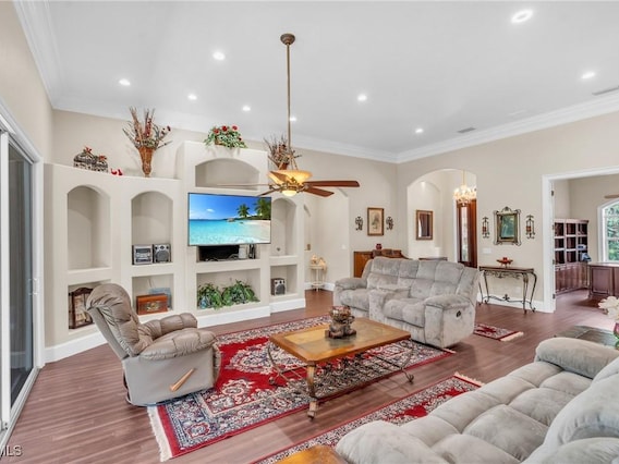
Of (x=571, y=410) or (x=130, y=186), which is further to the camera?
(x=130, y=186)

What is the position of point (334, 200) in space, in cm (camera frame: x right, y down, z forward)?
(59, -77, 802)

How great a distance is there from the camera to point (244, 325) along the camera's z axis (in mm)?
5121

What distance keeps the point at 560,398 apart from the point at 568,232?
8250 millimetres

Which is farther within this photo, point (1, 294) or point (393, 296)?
point (393, 296)

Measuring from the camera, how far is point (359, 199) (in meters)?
7.66

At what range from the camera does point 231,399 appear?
284 cm

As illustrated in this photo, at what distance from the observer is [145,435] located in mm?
2327

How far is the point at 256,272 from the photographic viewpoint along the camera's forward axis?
5785 millimetres

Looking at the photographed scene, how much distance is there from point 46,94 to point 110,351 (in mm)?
3348

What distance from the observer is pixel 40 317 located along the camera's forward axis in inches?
135

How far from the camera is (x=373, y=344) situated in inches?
117

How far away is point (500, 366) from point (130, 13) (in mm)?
5159

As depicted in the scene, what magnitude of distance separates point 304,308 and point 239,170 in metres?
2.92

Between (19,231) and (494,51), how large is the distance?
17.6 feet

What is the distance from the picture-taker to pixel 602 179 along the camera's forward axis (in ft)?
27.3

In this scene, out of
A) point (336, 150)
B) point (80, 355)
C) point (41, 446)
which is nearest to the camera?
point (41, 446)

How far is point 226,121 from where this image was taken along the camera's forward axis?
18.5 feet

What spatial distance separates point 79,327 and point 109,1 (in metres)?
3.74

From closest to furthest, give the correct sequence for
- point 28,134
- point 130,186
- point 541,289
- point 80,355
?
point 28,134, point 80,355, point 130,186, point 541,289

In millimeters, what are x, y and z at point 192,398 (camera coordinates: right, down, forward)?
(-1064, 1501, 2850)

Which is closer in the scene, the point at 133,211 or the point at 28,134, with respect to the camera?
the point at 28,134

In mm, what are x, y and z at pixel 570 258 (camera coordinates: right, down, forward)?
(6646, 682, 8513)
